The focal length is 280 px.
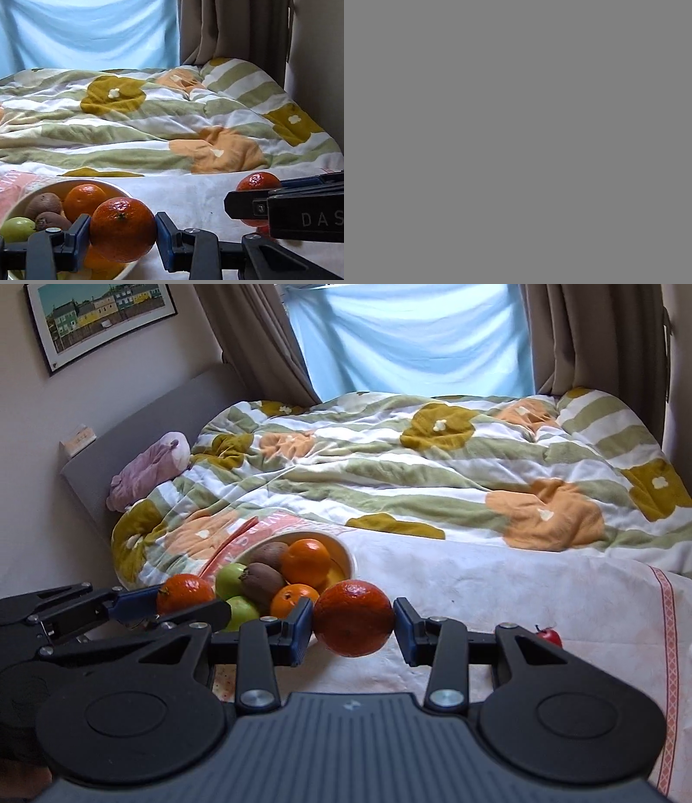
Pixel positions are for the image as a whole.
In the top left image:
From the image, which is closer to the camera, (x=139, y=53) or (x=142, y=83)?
(x=142, y=83)

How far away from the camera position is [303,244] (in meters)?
0.35

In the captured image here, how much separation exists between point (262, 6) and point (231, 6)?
230 mm

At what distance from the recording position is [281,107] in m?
1.04

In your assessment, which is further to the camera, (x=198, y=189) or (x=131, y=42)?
(x=131, y=42)

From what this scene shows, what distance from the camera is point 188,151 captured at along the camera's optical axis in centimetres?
80.1

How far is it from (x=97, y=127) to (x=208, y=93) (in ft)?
1.59

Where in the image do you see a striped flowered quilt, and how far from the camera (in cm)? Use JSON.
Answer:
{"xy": [109, 122], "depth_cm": 91.4}

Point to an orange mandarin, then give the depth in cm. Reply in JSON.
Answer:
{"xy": [122, 229], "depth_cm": 12.7}

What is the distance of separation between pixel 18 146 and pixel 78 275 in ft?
2.22

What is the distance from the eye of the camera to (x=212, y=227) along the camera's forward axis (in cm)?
37.4

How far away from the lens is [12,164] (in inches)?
30.09

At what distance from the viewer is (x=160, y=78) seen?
1.24 metres

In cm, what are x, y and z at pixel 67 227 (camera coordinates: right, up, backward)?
(-12.3, -10.5, -30.2)

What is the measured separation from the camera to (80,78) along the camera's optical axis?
44.97 inches

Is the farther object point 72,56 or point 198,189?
point 72,56

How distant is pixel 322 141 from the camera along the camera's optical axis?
0.82 meters

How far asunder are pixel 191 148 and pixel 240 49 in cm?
75.8

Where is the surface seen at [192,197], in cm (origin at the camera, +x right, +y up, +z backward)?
(3.3, -8.9, -42.5)
